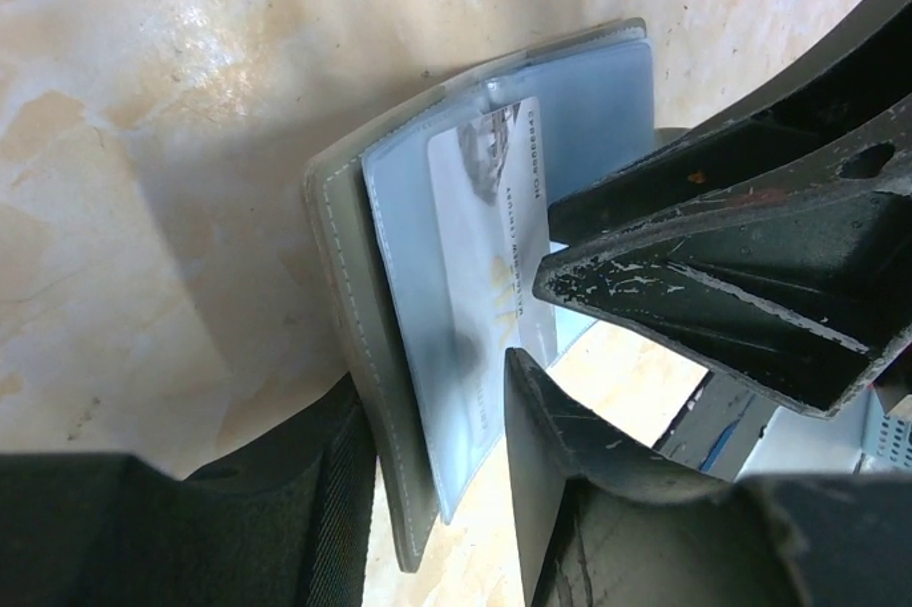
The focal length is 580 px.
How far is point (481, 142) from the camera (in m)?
0.138
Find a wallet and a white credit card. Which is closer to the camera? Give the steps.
Wallet: pixel (578, 79), depth ≈ 17.0 cm
White credit card: pixel (484, 154), depth ≈ 14.0 cm
Comparison: 14.0 < 17.0
Closer to the camera: white credit card
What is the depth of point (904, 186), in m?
0.104
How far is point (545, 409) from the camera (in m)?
0.100
